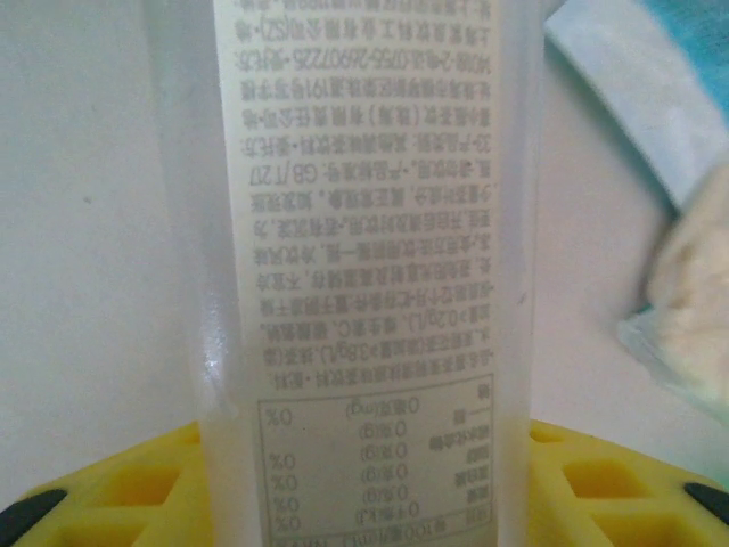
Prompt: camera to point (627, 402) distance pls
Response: That's 16.3 cm.

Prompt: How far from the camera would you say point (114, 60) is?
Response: The depth is 11.9 cm.

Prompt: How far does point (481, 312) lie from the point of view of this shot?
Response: 6.3 cm.

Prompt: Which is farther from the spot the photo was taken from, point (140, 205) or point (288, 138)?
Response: Point (140, 205) is further away.

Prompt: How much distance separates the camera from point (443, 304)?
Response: Estimated at 6.1 cm.

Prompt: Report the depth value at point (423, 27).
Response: Point (423, 27) sits about 5.6 cm away.

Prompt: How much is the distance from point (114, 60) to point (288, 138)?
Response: My estimate is 9.4 cm.

